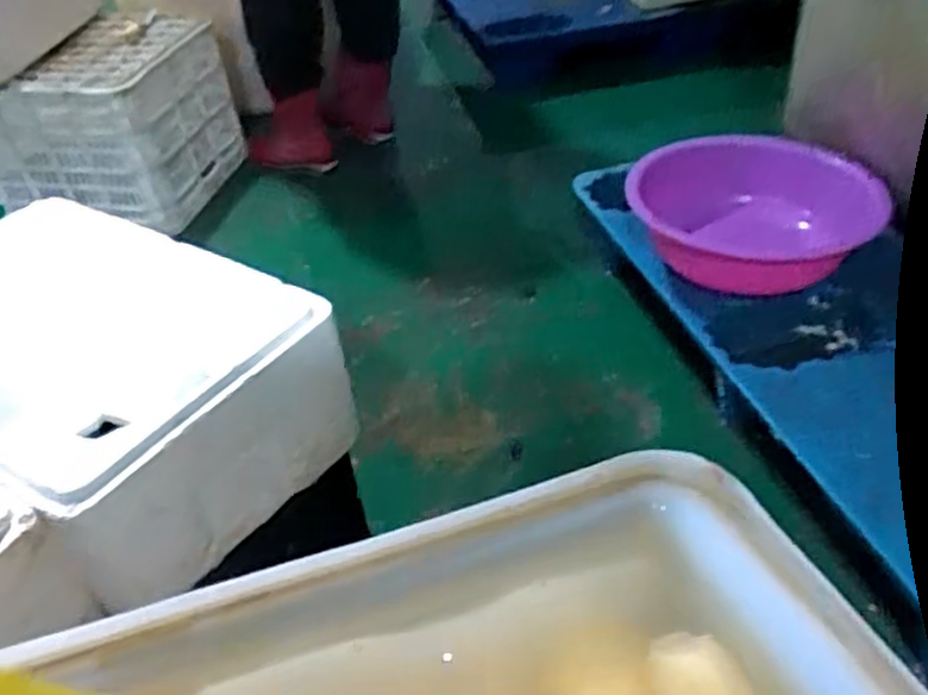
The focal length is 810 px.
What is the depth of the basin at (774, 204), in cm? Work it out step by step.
Edge pixels: (627, 204), (893, 204)
True size ≈ 39.4 cm
Size in pixels = 893 - 627 = 266 px
Depth = focal length · true size / size in pixels = 810 · 39.4 / 266 = 120.0 cm
